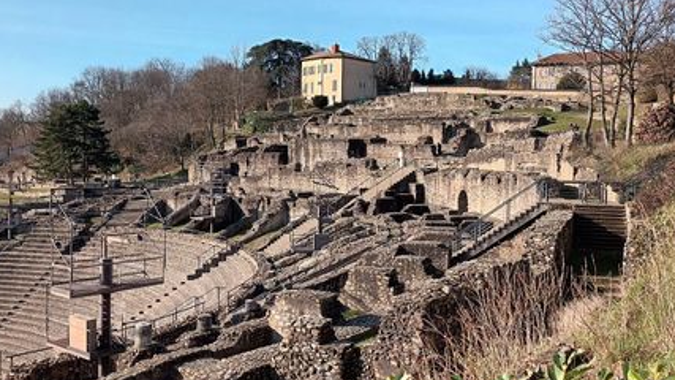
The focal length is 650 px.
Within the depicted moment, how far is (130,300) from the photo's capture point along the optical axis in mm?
28053

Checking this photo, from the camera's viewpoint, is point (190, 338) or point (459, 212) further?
point (459, 212)

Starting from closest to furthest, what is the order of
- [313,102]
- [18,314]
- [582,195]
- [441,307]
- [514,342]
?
[514,342] → [441,307] → [582,195] → [18,314] → [313,102]

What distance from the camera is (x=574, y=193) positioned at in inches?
886

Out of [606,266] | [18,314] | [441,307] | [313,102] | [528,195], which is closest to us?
[441,307]

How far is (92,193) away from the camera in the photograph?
54.4 metres

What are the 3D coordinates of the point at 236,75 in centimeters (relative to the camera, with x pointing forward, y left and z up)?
(7899, 1217, 1382)

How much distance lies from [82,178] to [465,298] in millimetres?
56443

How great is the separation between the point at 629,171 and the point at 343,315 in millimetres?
12105

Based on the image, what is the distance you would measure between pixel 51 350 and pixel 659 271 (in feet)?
70.5

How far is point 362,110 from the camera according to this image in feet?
209

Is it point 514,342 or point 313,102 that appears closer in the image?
point 514,342

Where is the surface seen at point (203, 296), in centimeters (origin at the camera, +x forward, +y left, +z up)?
(2496, 509, -405)

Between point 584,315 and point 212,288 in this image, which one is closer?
point 584,315

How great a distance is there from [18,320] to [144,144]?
159ft

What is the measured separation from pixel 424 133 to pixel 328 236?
19.6 meters

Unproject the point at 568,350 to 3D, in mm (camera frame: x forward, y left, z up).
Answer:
(6283, -2245, -1560)

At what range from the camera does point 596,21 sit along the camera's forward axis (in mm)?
28190

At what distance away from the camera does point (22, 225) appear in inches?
1651

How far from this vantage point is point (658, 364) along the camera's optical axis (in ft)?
13.1

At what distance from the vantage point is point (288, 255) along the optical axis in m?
26.9

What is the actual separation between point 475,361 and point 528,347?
2.00ft

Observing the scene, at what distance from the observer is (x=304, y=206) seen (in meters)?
35.2
